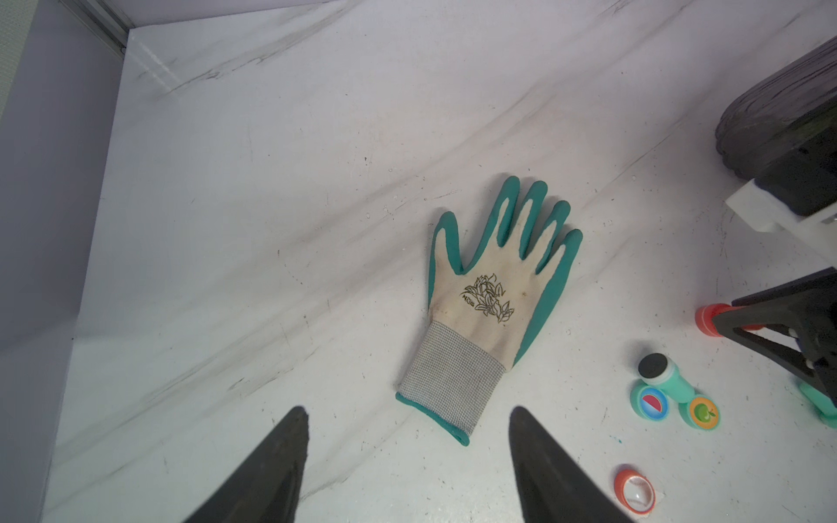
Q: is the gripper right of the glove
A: No.
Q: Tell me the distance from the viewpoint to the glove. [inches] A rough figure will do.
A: 10 inches or so.
